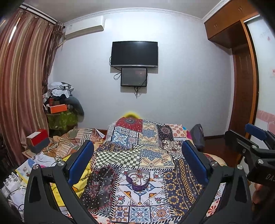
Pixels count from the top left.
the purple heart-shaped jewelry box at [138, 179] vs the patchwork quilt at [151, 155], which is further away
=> patchwork quilt
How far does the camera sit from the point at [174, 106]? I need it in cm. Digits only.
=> 170.1
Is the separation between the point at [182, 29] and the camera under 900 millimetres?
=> no
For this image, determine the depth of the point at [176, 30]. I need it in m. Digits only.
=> 1.403
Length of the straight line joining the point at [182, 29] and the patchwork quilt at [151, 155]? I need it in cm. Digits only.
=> 207.5
